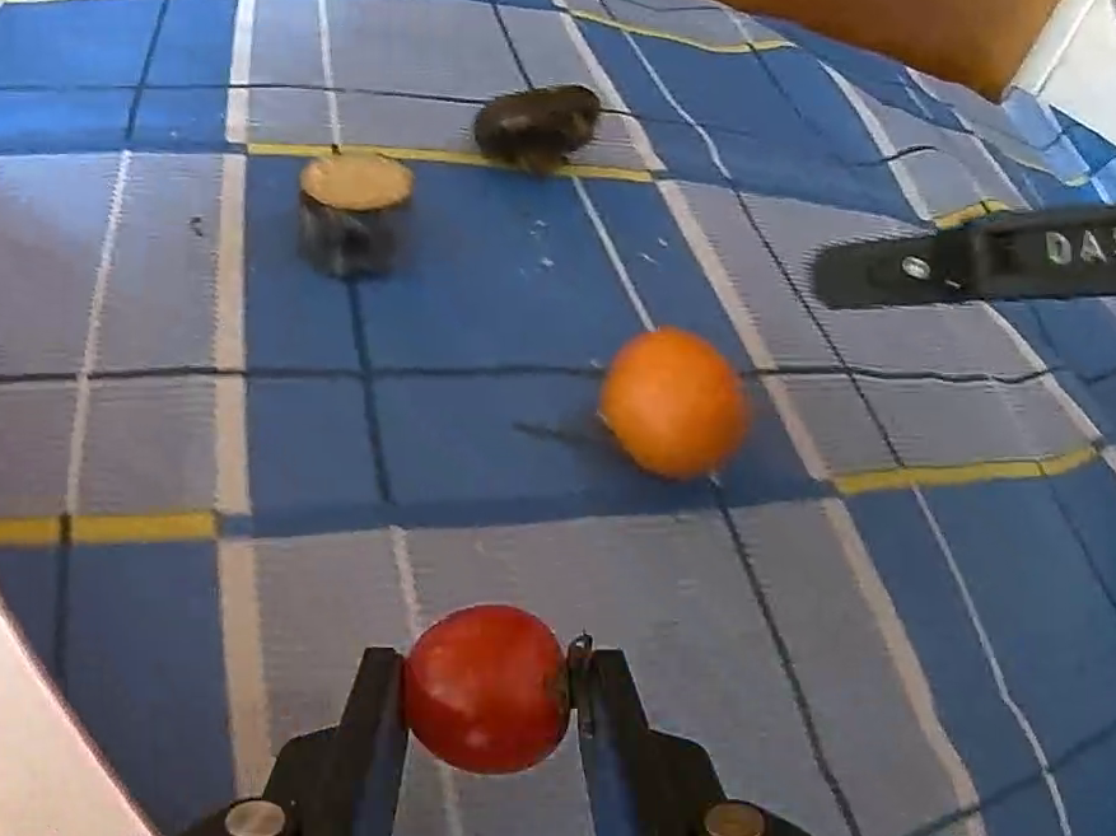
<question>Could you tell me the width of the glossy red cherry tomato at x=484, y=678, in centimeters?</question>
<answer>Best guess: 2.3 cm.</answer>
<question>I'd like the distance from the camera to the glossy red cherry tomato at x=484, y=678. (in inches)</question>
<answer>Somewhere near 4.1 in.</answer>
